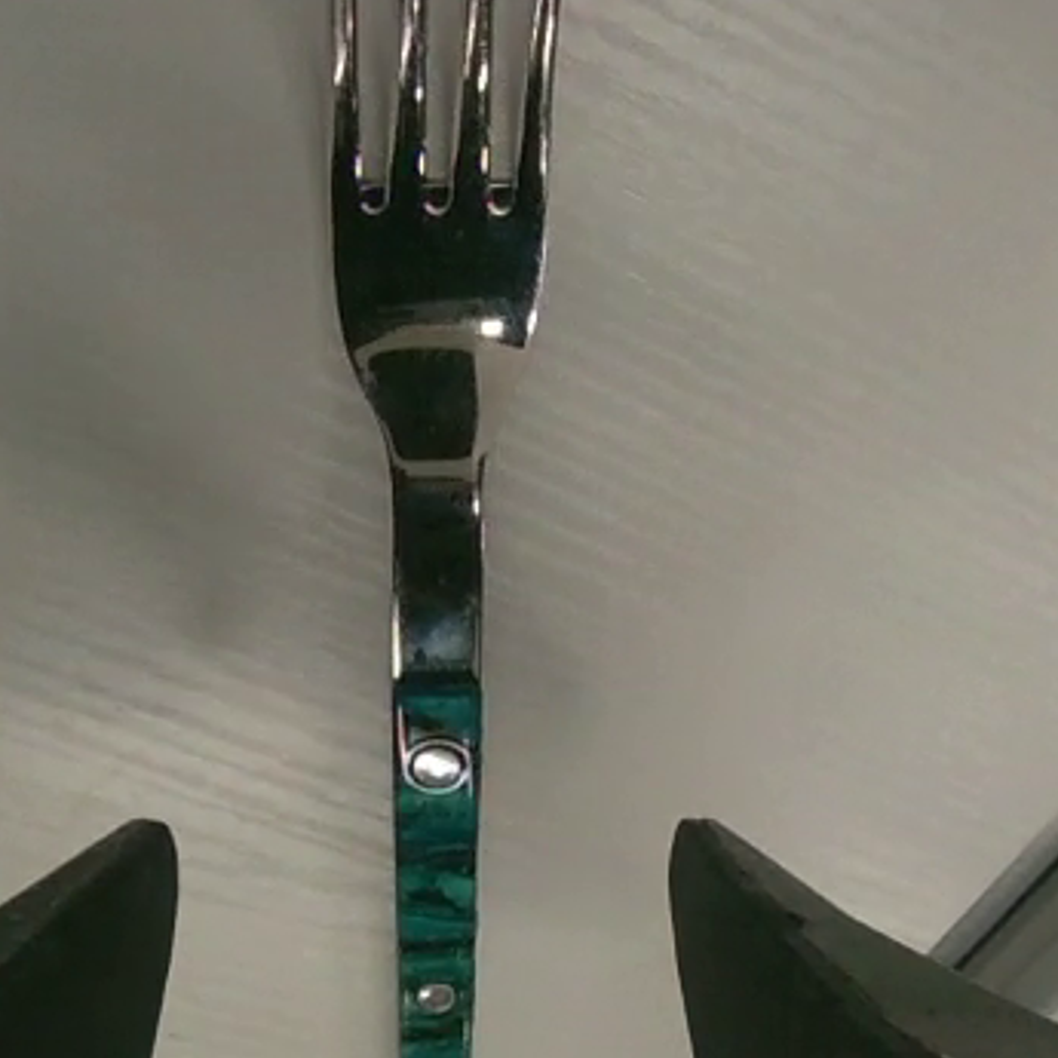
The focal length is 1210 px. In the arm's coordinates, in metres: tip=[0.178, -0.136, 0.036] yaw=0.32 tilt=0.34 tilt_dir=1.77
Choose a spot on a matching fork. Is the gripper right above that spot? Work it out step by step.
Matching fork: at (440, 237)
Where the gripper would land: (416, 753)
Error right in the picture ≈ 0.002 m
Error up in the picture ≈ 0.067 m
Picture right, in the arm's axes = (cos(yaw), sin(yaw)) = (cos(0.32), sin(0.32)) = (0.949, 0.315)
Picture up, in the arm's axes = (-sin(yaw), cos(yaw)) = (-0.315, 0.949)
Move = error right × picture right + error up × picture up = 0.002 × (0.949, 0.315) + 0.067 × (-0.315, 0.949) = (-0.019, 0.064) m
New position = tip + move = (0.178, -0.136) + (-0.019, 0.064) = (0.159, -0.072) m
Length of the move = √((-0.019)² + 0.064²) = 0.067 m
Lined up (within 0.02 m)? 0.067 ≥ 0.02, so no
